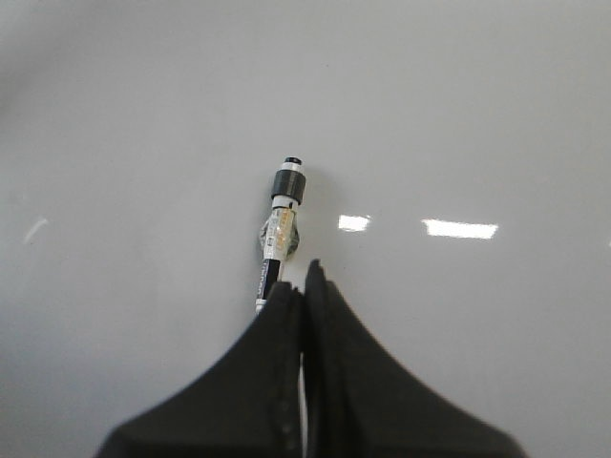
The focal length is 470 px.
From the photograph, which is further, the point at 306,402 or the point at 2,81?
the point at 2,81

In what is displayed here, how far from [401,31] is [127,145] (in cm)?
23.7

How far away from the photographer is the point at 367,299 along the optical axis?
1.160 ft

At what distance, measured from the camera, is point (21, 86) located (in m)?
0.374

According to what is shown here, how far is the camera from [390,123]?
1.215ft

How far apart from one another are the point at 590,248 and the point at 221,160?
0.288 metres

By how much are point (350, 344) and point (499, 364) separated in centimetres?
30.3

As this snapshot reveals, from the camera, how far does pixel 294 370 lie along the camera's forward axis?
0.085 metres

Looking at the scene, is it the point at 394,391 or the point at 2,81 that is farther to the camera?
the point at 2,81

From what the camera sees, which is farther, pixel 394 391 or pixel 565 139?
pixel 565 139

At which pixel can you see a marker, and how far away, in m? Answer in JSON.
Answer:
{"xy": [284, 224], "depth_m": 0.343}

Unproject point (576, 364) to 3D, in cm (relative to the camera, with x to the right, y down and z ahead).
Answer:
(19.7, 11.5, 34.5)

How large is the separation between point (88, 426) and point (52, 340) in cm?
6.9

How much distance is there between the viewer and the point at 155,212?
36.0 cm

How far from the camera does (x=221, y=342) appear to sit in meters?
0.351

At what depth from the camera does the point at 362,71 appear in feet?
1.235

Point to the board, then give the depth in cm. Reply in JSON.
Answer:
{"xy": [458, 114], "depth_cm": 37.0}

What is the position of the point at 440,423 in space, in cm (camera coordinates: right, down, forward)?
(1.8, 2.8, 6.2)

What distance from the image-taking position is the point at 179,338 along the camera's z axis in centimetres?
35.1
